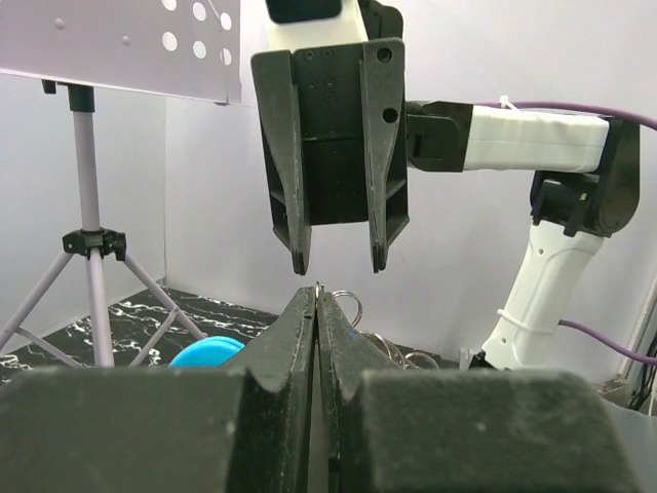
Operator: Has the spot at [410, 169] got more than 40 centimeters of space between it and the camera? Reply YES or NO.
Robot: YES
